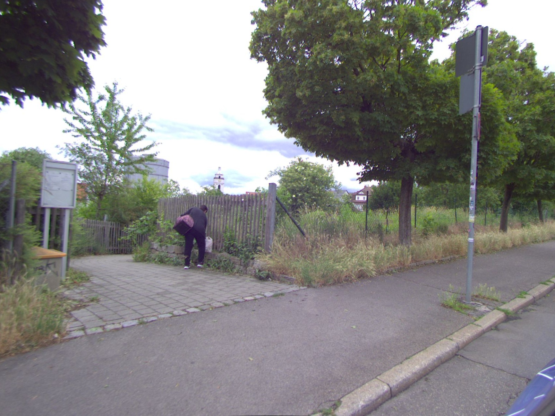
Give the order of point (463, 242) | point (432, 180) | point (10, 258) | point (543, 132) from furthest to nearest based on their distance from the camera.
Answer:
point (543, 132) > point (463, 242) > point (432, 180) > point (10, 258)

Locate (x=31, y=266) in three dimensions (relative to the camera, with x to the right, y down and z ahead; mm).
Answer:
(-3033, 688, 4215)

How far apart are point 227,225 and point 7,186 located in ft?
13.8

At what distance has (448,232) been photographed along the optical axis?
12067mm

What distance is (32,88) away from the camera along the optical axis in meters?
3.21

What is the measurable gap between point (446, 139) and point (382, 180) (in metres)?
3.15

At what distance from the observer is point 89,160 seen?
13.8m

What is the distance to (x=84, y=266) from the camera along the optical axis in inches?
335

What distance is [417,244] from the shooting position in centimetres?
885

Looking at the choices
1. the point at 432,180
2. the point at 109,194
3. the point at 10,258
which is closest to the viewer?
the point at 10,258

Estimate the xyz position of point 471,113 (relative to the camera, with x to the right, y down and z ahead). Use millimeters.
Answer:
(3786, -1779, 6746)

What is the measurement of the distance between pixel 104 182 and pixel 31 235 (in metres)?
9.89

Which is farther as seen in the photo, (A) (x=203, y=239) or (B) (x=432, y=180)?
(B) (x=432, y=180)

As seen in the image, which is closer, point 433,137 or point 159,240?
point 433,137

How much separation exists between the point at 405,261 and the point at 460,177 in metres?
2.13

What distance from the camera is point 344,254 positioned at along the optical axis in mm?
6801

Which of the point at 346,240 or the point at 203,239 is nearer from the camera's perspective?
the point at 203,239

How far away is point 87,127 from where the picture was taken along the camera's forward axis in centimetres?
1504

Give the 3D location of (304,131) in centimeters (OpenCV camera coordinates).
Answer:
(66, -184, 862)

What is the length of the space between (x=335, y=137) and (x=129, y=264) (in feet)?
20.5

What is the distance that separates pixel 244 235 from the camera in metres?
7.16

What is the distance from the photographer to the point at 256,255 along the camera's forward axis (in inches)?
258

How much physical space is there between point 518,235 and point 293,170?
1218cm
